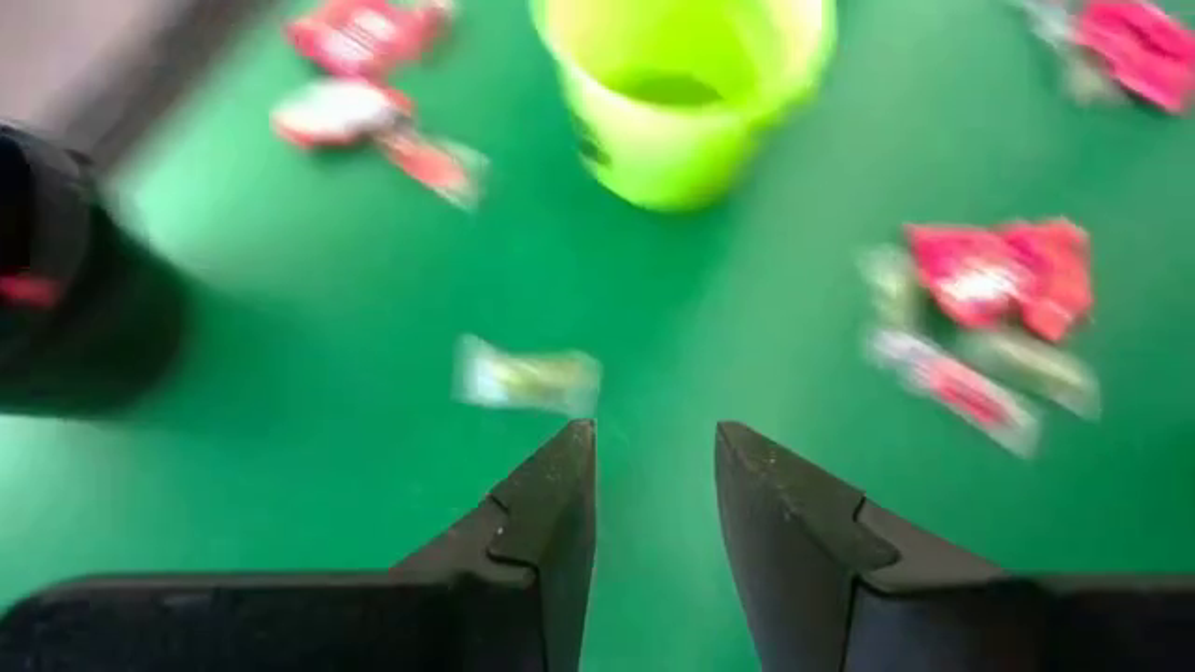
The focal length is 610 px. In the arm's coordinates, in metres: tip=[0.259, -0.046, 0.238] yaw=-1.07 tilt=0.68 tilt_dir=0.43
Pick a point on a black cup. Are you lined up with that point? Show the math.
Black cup: at (88, 342)
Spot straight below the gripper: (598, 516)
Offset right in the image ≈ -0.251 m
Offset up in the image ≈ 0.078 m
Image right, in the arm's axes = (cos(yaw), sin(yaw)) = (cos(-1.07), sin(-1.07)) = (0.480, -0.877)
Image up, in the arm's axes = (-sin(yaw), cos(yaw)) = (0.877, 0.480)
Move = offset right · image right + offset up · image up = -0.251 · (0.480, -0.877) + 0.078 · (0.877, 0.480) = (-0.052, 0.258) m
Goal = tip + move = (0.259, -0.046) + (-0.052, 0.258) = (0.207, 0.212) m
Length of the move = √((-0.052)² + 0.258²) = 0.263 m
Lined up (within 0.02 m)? 0.263 ≥ 0.02, so no
